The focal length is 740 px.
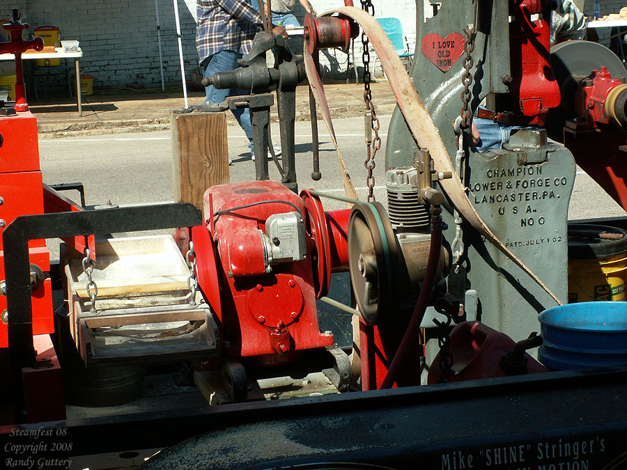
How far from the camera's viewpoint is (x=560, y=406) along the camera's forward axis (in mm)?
1628

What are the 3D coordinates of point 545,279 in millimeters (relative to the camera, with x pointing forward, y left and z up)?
(2932, -921, -177)

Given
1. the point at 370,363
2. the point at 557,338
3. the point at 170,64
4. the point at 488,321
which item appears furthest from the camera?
the point at 170,64

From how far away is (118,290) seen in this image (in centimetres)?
287

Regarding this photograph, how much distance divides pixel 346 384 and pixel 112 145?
771cm

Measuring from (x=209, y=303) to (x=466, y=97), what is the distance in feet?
3.96

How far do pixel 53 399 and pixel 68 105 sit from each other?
11.5m

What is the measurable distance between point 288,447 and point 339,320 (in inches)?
83.7

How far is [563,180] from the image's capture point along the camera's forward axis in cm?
287

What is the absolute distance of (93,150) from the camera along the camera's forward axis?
30.8 feet

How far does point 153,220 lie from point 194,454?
0.72m

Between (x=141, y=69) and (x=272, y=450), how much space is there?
14.1 meters

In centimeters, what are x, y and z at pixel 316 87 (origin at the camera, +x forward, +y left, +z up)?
(287, -1, 57)

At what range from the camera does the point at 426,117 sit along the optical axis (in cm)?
242

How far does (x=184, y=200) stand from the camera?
3.82 metres

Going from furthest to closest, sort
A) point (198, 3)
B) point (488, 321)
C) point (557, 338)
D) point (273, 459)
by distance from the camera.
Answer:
point (198, 3), point (488, 321), point (557, 338), point (273, 459)

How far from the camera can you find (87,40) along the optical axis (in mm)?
14391

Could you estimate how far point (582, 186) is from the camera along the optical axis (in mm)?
7062

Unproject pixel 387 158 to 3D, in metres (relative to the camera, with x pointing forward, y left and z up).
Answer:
(3.07, -0.31, 0.32)

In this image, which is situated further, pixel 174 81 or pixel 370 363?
pixel 174 81

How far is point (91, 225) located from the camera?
1951 millimetres

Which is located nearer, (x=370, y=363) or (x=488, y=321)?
(x=370, y=363)

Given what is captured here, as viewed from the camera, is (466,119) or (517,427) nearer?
(517,427)
